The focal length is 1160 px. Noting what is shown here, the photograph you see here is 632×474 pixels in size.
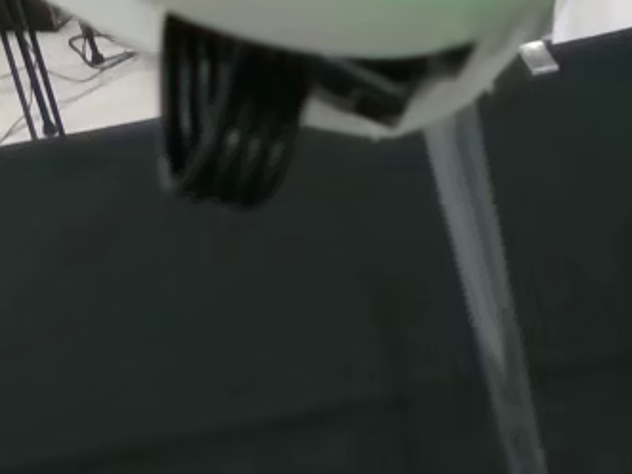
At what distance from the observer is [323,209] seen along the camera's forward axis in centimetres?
68.3

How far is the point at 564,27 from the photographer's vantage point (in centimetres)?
147.5

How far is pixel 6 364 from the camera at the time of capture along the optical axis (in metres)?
0.59

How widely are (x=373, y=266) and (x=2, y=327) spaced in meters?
0.20

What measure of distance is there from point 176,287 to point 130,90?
6.934ft

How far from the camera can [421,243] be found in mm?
638

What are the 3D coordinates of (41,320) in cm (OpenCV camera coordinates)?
(-14.8, 4.5, 62.5)

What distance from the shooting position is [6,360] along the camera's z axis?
59.9 centimetres

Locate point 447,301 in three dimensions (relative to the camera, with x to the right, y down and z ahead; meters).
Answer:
(0.067, 0.033, 0.590)

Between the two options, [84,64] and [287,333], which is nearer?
[287,333]

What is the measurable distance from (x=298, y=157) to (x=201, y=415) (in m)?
0.24

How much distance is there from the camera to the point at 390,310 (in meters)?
0.59

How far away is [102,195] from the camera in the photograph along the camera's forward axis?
28.88 inches

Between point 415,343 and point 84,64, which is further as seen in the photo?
point 84,64

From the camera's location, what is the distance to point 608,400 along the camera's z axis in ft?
1.68

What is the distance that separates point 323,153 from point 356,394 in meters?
0.24

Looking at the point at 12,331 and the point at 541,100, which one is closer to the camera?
the point at 12,331
